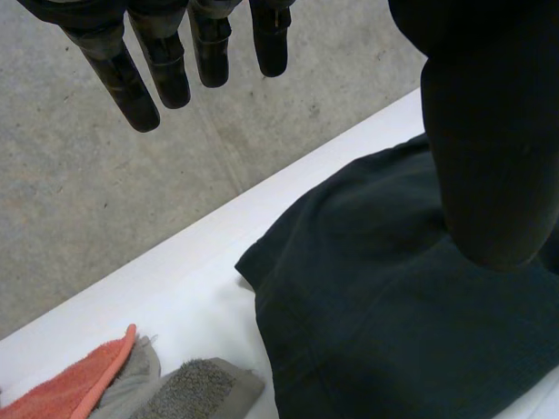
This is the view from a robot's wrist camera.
camera to the garment @ (383, 299) distance pls about 23.2 cm
Looking at this photo, what's the depth of point (160, 298)? about 41.2 cm
Which is nearer in depth, point (391, 244) or point (260, 159)? point (391, 244)
How much distance separates the camera from point (409, 244)? about 26.4 cm
